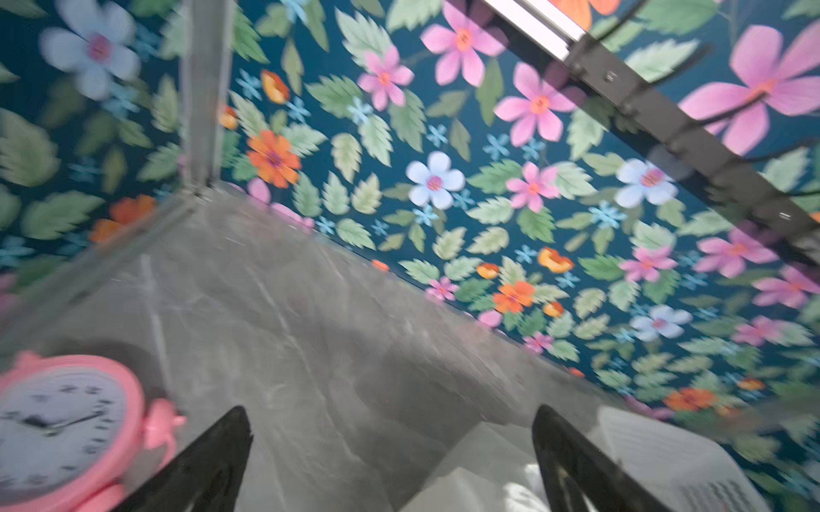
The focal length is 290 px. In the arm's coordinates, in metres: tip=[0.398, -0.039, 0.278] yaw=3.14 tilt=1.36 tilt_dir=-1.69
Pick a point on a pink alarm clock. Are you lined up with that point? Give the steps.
Pink alarm clock: pixel (78, 427)
Going straight down, the gripper lands: below the picture
Offset right in the picture ≈ -0.151 m
Offset up in the picture ≈ 0.047 m
Picture right, in the arm's axes = (cos(yaw), sin(yaw)) = (cos(3.14), sin(3.14)) = (-1.000, 0.002)
Picture up, in the arm's axes = (-sin(yaw), cos(yaw)) = (-0.002, -1.000)
Move = offset right × picture right + offset up × picture up = -0.151 × (-1.000, 0.002) + 0.047 × (-0.002, -1.000) = (0.151, -0.047) m
Target = tip + move = (0.398, -0.039) + (0.151, -0.047) = (0.549, -0.086) m
Distance to move = √(0.151² + (-0.047)²) = 0.158 m
Lined up (within 0.02 m)? 0.158 ≥ 0.02, so no
